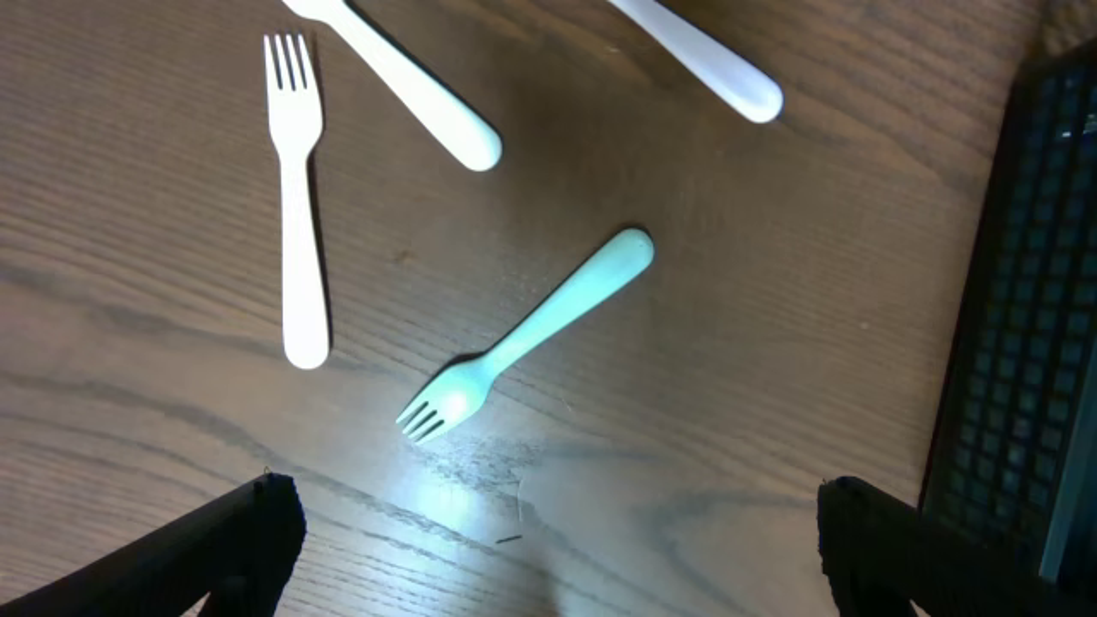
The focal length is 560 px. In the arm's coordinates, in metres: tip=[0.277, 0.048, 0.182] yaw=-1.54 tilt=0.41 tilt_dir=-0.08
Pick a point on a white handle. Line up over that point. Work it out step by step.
White handle: at (623, 257)
Going straight down, the gripper lands at: (533, 356)
Offset right in the image ≈ 0.046 m
Offset up in the image ≈ 0.051 m
Image right, in the arm's axes = (cos(yaw), sin(yaw)) = (cos(-1.54), sin(-1.54)) = (0.031, -1.000)
Image up, in the arm's axes = (-sin(yaw), cos(yaw)) = (1.000, 0.031)
Move = offset right × image right + offset up × image up = 0.046 × (0.031, -1.000) + 0.051 × (1.000, 0.031) = (0.052, -0.044) m
New position = tip + move = (0.277, 0.048) + (0.052, -0.044) = (0.329, 0.004) m
Length of the move = √(0.052² + (-0.044)²) = 0.068 m
Lined up before the move (within 0.02 m)? 0.068 ≥ 0.02, so no
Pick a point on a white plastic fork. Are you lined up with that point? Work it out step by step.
White plastic fork: at (451, 400)
Going straight down, the gripper lands at: (533, 356)
Offset right in the image ≈ -0.041 m
Offset up in the image ≈ -0.021 m
Image right, in the arm's axes = (cos(yaw), sin(yaw)) = (cos(-1.54), sin(-1.54)) = (0.031, -1.000)
Image up, in the arm's axes = (-sin(yaw), cos(yaw)) = (1.000, 0.031)
Move = offset right × image right + offset up × image up = -0.041 × (0.031, -1.000) + (-0.021) × (1.000, 0.031) = (-0.022, 0.040) m
New position = tip + move = (0.277, 0.048) + (-0.022, 0.040) = (0.255, 0.088) m
Length of the move = √((-0.022)² + 0.040²) = 0.046 m
Lined up (within 0.02 m)? 0.046 ≥ 0.02, so no
